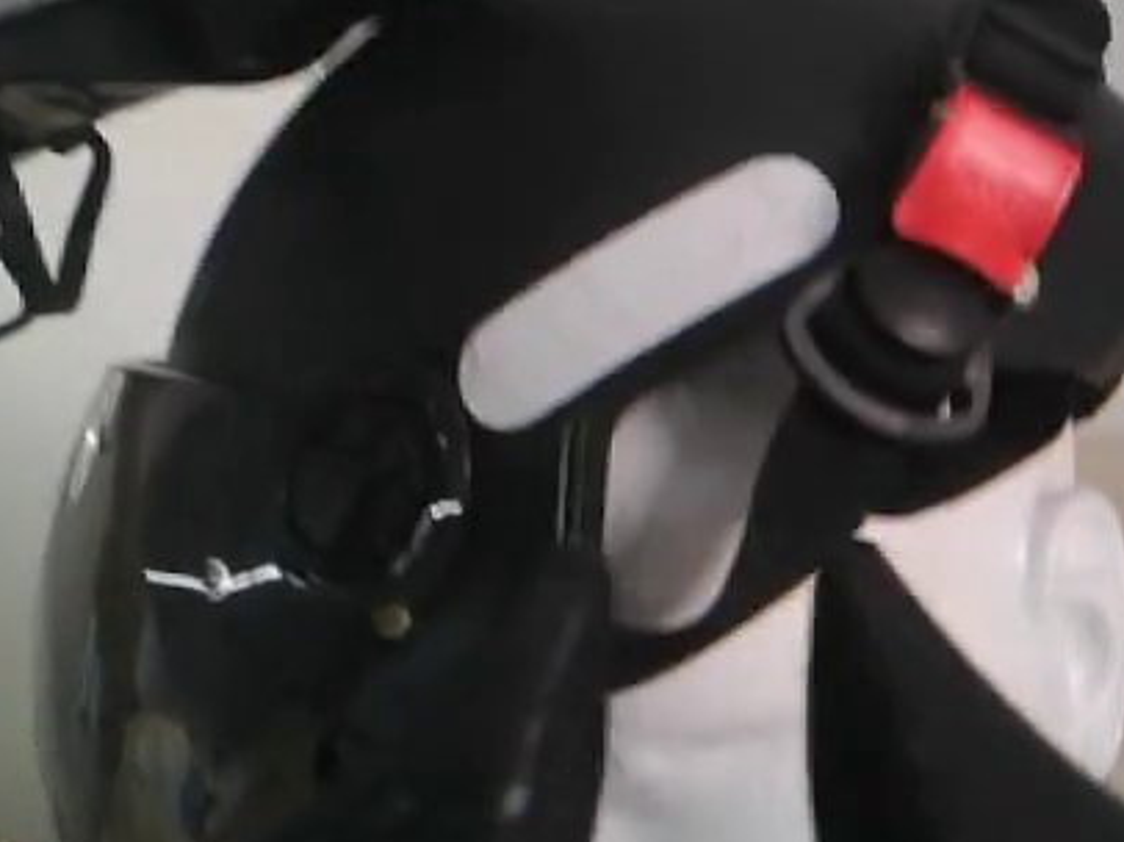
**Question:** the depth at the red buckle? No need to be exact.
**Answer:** 20 centimetres

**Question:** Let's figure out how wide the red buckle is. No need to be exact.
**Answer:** 2 centimetres

